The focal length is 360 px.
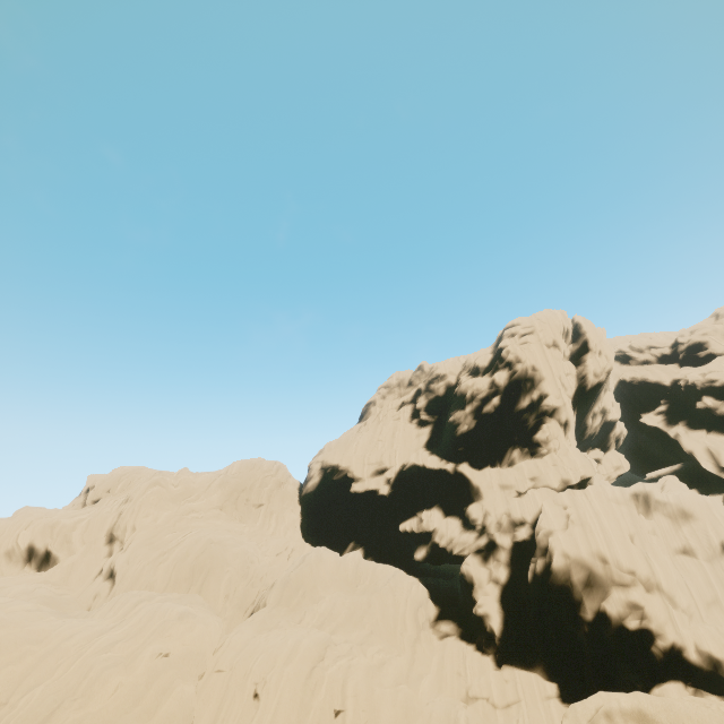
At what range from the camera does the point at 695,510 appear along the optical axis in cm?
2931

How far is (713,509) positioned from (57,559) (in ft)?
187

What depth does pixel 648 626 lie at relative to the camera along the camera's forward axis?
2414cm

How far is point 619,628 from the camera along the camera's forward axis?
25.0 metres

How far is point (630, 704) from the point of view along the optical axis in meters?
6.82

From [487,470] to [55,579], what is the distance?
39565 millimetres

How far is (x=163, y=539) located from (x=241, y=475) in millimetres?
15977

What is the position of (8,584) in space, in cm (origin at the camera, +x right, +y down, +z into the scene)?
(-2754, 1732, 2820)

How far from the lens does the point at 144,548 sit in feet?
100

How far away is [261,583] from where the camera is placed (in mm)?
34531

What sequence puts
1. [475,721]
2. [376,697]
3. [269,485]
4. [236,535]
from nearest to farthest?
[376,697], [475,721], [236,535], [269,485]

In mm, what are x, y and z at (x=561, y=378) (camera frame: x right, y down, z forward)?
(21511, 1767, 39000)

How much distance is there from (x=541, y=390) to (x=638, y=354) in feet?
105

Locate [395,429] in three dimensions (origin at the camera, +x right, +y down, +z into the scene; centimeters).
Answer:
(458, 923, 4966)

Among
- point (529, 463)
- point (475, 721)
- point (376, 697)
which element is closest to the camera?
point (376, 697)

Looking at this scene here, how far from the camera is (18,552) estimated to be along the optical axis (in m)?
32.4

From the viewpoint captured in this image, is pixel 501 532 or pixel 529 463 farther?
pixel 529 463

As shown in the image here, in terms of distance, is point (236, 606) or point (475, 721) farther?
point (236, 606)

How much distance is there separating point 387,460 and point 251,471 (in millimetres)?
19746

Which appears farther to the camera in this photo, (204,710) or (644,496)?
(644,496)

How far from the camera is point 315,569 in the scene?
31.3m

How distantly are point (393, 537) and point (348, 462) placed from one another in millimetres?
10492

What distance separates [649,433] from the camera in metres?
46.5
